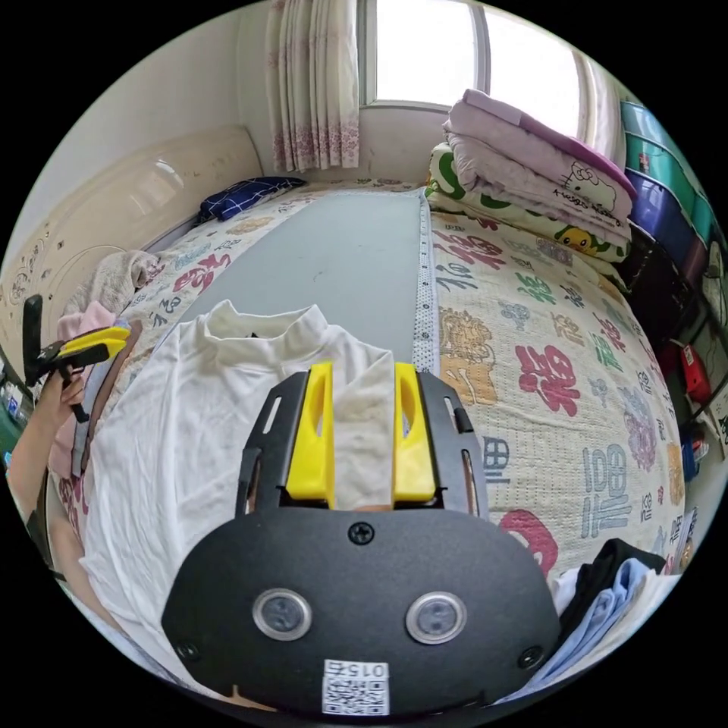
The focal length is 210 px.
<question>How far is the surface at (385, 258) from where the picture was taken? I need it in centimetres.</question>
<answer>Approximately 62.8cm.</answer>
<question>Hey, which is nearer the camera, the surface at (223, 512) or the surface at (232, 378)?</question>
<answer>The surface at (223, 512).</answer>
<question>Find the distance between the surface at (385, 258) and the surface at (232, 378). I need it in centimetres.</question>
<answer>Approximately 55.7cm.</answer>
